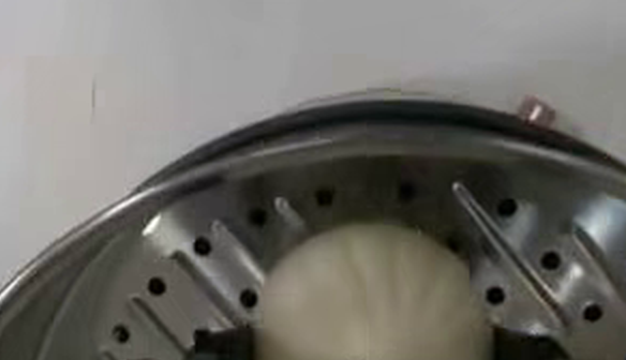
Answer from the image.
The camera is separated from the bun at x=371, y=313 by 0.217 m.
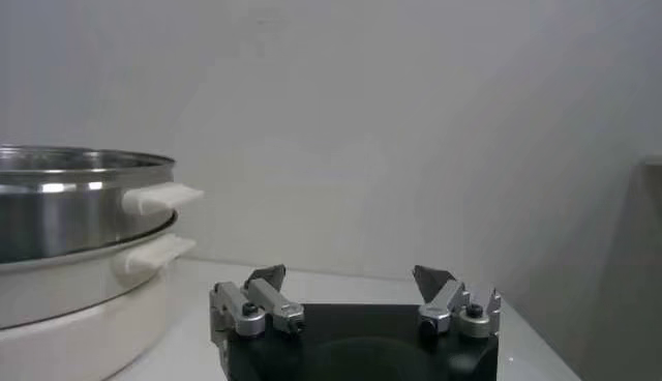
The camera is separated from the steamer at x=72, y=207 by 0.286 m.
